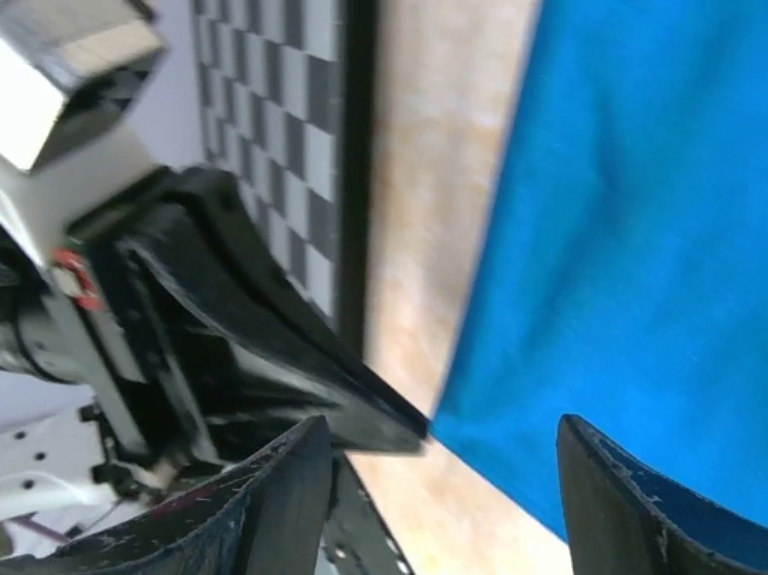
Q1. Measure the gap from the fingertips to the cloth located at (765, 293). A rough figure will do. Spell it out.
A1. Three inches

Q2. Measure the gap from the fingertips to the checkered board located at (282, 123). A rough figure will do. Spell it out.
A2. Twelve inches

